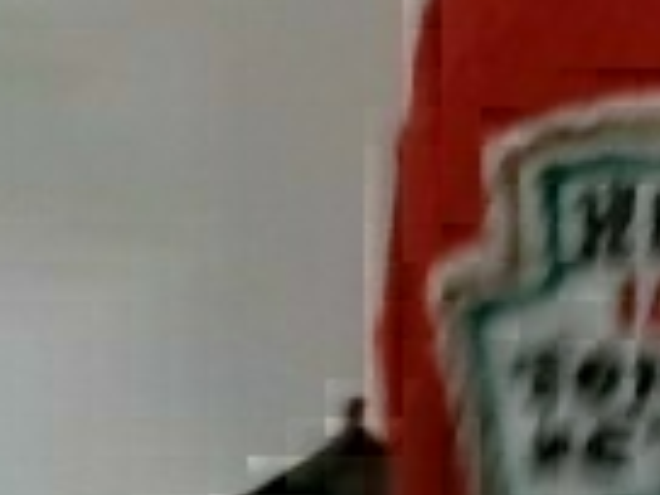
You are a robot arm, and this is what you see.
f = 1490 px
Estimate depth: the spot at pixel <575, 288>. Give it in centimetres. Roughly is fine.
Around 16 cm.
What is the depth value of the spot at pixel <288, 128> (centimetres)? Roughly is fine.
Estimated at 21 cm.
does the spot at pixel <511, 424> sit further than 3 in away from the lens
Yes.
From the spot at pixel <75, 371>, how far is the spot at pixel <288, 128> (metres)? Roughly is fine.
That's roughly 0.04 m.
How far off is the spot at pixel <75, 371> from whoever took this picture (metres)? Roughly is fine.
I'd estimate 0.21 m.
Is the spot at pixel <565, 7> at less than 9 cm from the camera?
No.
